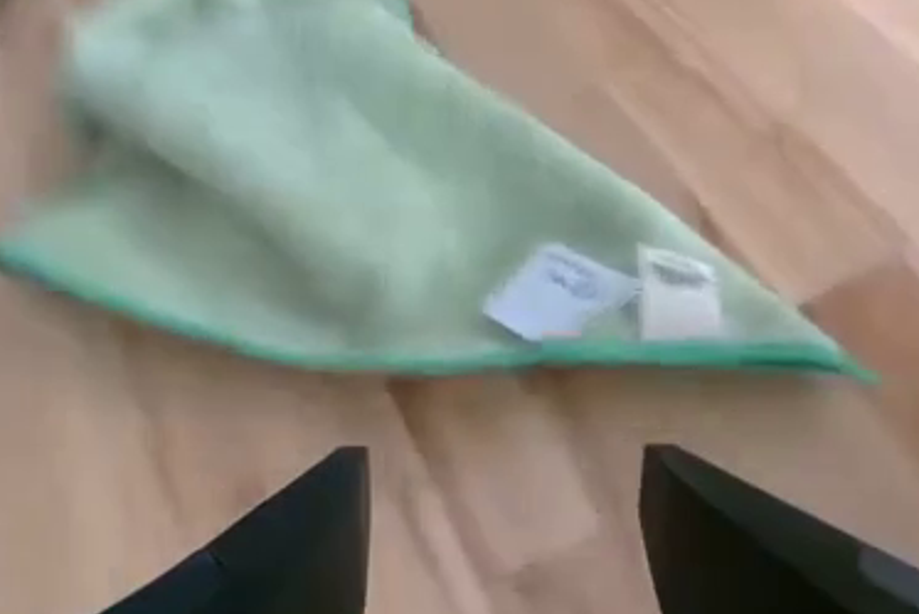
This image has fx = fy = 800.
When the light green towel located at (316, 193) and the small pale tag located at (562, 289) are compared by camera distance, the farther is the light green towel.
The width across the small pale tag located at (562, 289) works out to 3.7 centimetres.
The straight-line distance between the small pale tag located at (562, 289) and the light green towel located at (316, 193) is 11.2 centimetres.
